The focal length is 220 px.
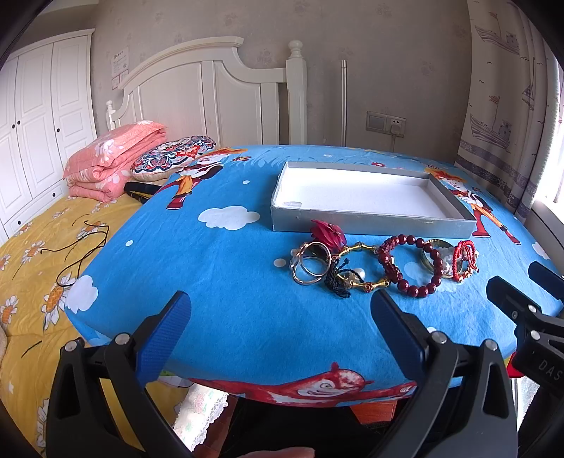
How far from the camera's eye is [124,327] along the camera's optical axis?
150 millimetres

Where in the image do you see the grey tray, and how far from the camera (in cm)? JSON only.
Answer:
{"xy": [370, 223], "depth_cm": 24.0}

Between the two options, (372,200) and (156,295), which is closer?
(156,295)

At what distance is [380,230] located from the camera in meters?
0.244

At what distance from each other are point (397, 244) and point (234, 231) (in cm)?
19.4

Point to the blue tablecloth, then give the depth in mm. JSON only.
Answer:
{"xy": [225, 282], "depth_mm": 201}

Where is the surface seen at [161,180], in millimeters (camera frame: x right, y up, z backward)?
(-427, 186, -681)

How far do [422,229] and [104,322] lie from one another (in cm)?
37.9

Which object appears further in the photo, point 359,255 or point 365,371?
point 359,255

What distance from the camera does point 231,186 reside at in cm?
37.9

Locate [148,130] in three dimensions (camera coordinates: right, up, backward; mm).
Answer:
(-735, 564, -949)

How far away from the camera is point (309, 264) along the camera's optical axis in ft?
0.708

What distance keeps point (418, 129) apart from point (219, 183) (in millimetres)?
858

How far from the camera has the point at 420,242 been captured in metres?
0.210

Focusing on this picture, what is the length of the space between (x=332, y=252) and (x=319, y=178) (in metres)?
0.194

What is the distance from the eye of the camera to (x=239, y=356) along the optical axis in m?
0.140

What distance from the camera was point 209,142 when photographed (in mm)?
795

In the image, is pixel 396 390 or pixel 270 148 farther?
pixel 270 148

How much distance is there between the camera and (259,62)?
0.770 meters
